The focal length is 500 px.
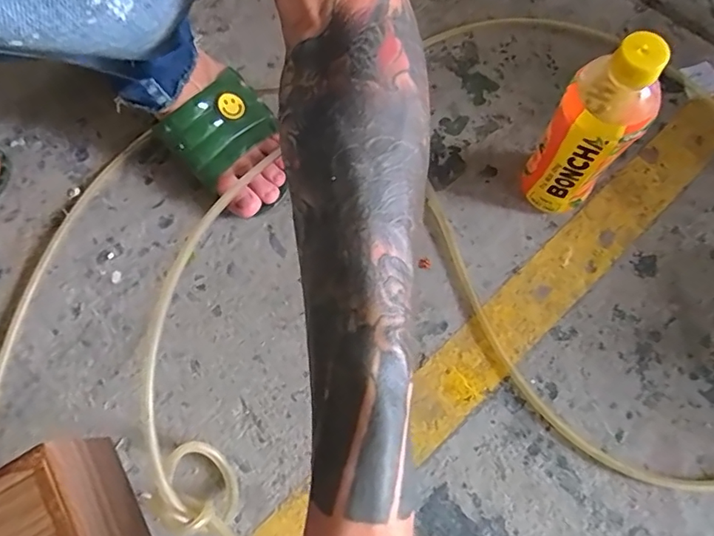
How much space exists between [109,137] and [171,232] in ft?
0.437

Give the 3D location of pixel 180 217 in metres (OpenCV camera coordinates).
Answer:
(-0.174, -0.051, 0.514)

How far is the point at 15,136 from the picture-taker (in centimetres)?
54.6

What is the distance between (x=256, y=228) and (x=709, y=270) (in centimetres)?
43.4

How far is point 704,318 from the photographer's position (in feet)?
1.439

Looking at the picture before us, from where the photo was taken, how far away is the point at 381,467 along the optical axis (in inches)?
7.47

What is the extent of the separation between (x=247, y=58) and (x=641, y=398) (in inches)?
20.36

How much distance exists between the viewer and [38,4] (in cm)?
16.5

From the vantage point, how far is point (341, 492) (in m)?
0.188

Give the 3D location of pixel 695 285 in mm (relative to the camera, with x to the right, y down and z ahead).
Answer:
(311, 16, 443)

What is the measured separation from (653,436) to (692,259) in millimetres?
167

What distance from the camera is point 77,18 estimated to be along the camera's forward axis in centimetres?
17.8

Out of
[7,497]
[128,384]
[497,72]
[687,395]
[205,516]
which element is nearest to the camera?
[7,497]

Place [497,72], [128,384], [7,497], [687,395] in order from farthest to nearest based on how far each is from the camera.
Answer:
1. [497,72]
2. [128,384]
3. [687,395]
4. [7,497]

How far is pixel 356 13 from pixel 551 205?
30.0 cm

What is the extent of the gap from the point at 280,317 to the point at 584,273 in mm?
288

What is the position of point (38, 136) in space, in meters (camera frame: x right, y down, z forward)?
(-0.331, -0.139, 0.546)

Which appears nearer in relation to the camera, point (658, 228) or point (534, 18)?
point (658, 228)

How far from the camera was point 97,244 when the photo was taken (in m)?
0.517

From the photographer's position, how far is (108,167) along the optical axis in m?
0.533

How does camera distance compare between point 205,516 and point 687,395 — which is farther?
point 687,395

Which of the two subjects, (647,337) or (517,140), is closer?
(647,337)

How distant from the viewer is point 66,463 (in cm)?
22.7
